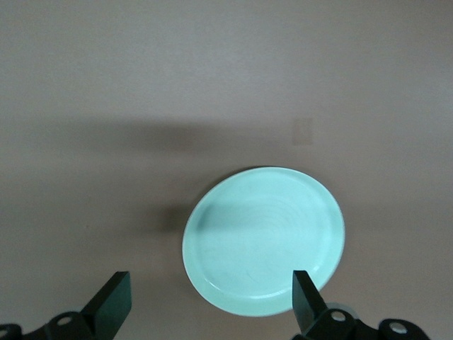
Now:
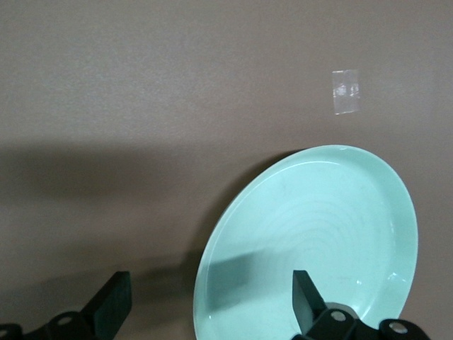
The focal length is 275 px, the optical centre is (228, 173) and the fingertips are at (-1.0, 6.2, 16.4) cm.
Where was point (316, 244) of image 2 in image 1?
[269, 225]
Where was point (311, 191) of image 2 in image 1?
[269, 192]
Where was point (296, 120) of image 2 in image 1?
[264, 146]
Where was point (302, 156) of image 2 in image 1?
[266, 170]
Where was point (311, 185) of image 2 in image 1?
[270, 189]
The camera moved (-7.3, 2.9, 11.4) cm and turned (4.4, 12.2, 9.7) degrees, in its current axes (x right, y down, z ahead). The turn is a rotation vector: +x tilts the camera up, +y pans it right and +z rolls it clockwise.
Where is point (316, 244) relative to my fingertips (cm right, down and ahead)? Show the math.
Match in image 1: (269, 225)
Lens distortion: small
Without the rotation = (269, 225) rotated by (-4.4, -12.2, -9.7) degrees = (221, 244)
Disparity in x = 221 − 316 = -95 px
Pixels from centre = 221 − 228 = -7 px
Depth = (focal length × move right − pixels from centre × move ahead) / disparity = (275 × (-7.3) − (-7) × 11.4) / (-95) = (-2007.5 − (-79.8)) / (-95) = -1927.7 / (-95) = 20.3 cm
Right of the camera = (x − centre x) × depth / focal length = (316 − 228) × 20.3 / 275 = 6.5 cm
Down from the camera = (y − centre y) × depth / focal length = (244 − 173) × 20.3 / 275 = 5.2 cm
From the fingertips = (right, down, depth) − fingertips = (6.5, 5.2, 20.3) − (-1.0, 6.2, 16.4) = (7.5, -1.0, 3.9) cm
If I closed now, would that point be between the fingertips? no
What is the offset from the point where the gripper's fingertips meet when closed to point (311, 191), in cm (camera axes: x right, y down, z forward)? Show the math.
Match in image 1: (269, 192)
Lens distortion: small
Without the rotation = (269, 192) rotated by (-4.4, -12.2, -9.7) degrees = (215, 211)
Disparity in x = 215 − 311 = -96 px
Pixels from centre = 215 − 228 = -13 px
Depth = (focal length × move right − pixels from centre × move ahead) / disparity = (275 × (-7.3) − (-13) × 11.4) / (-96) = (-2007.5 − (-148.2)) / (-96) = -1859.3 / (-96) = 19.4 cm
Right of the camera = (x − centre x) × depth / focal length = (311 − 228) × 19.4 / 275 = 5.9 cm
Down from the camera = (y − centre y) × depth / focal length = (191 − 173) × 19.4 / 275 = 1.3 cm
From the fingertips = (right, down, depth) − fingertips = (5.9, 1.3, 19.4) − (-1.0, 6.2, 16.4) = (6.9, -4.9, 3.0) cm
If I closed now, would that point be between the fingertips? no
